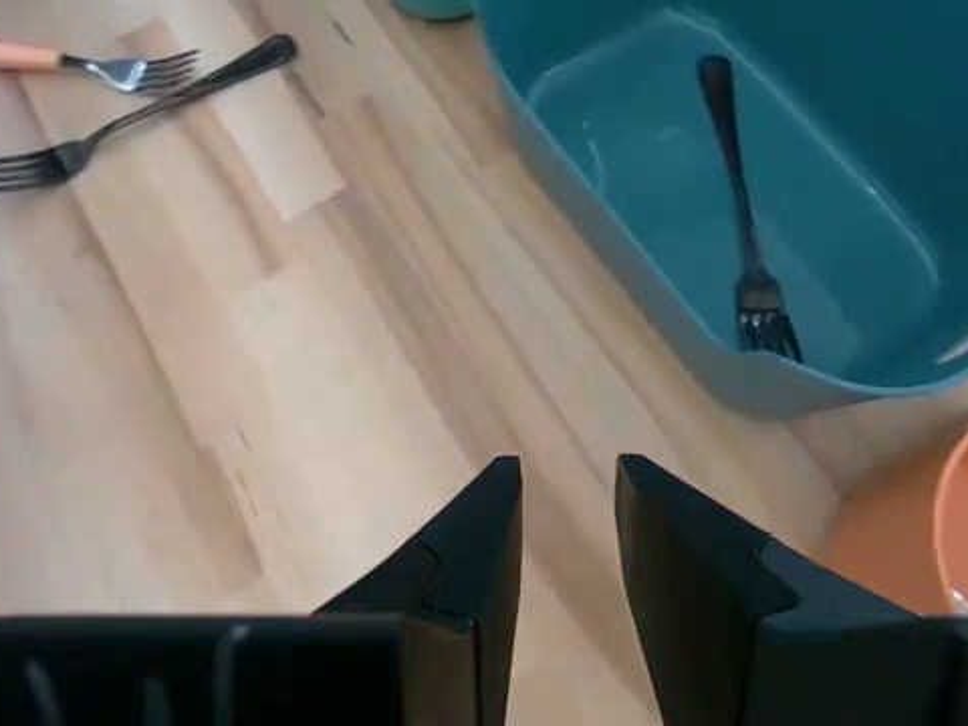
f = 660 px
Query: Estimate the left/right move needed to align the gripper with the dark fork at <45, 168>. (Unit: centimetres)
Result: left: 28.4 cm
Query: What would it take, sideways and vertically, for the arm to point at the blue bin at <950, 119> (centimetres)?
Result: right: 19.8 cm, up: 5.7 cm
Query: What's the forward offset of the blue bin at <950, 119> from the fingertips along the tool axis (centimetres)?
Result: 23.5 cm
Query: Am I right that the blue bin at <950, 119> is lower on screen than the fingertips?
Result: no
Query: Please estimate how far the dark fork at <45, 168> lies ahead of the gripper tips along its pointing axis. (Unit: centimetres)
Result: 29.8 cm
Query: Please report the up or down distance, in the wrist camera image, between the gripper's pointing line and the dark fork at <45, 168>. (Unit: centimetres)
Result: up: 3.1 cm
